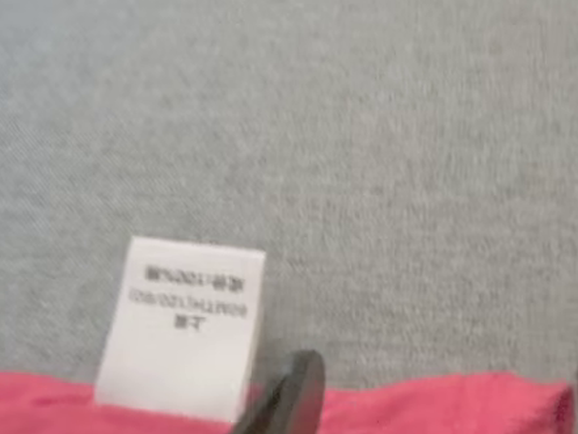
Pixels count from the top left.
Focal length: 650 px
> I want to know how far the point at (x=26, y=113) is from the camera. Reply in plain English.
Close to 200 mm.
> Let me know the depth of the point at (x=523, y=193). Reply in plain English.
148 mm, roughly.
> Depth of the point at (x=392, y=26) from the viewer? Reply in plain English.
It's about 203 mm away.
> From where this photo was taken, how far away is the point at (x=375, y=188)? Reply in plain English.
About 157 mm from the camera.
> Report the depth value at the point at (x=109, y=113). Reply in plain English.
I'd say 194 mm.
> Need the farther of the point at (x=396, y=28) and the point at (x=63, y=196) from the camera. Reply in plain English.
The point at (x=396, y=28).
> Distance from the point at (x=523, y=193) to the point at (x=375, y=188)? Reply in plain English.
That's roughly 35 mm.
